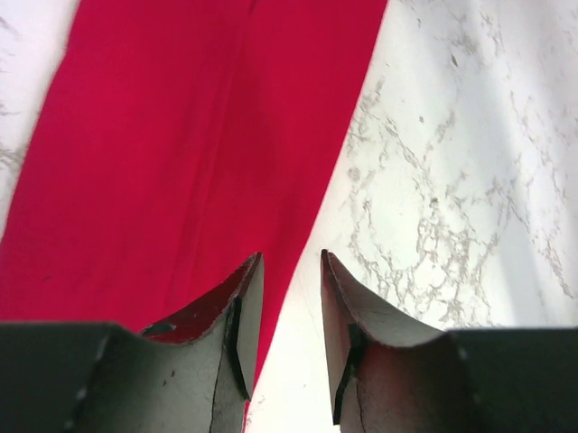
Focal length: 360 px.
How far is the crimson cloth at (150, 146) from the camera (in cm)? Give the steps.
Physical size ≈ 20.6 cm
Endpoints: (41, 112), (321, 199)
Apparent size = √((321 - 41)² + (199 - 112)²) = 293 px
Distance from the camera = focal length · physical size / apparent size = 360 · 20.6 / 293 = 25.3 cm
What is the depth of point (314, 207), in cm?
29.8
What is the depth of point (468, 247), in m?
0.372
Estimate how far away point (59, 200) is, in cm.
22.5
